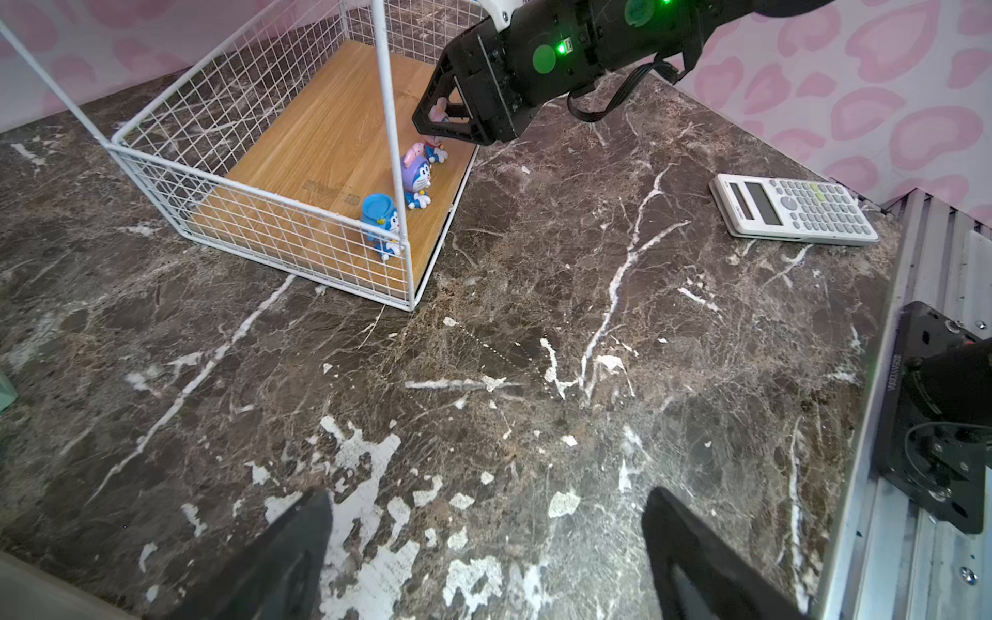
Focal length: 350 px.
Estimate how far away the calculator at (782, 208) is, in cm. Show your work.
Actual size ~ 17.0 cm
Opposite edges: (717, 203), (863, 216)
Size in pixels = sqrt((863 - 717)**2 + (216 - 203)**2) = 147 px
Distance = focal length * actual size / size in pixels = 350 * 17.0 / 147 = 40.5 cm
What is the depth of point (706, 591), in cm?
7.1
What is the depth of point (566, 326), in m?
0.29
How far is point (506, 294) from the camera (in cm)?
29.9
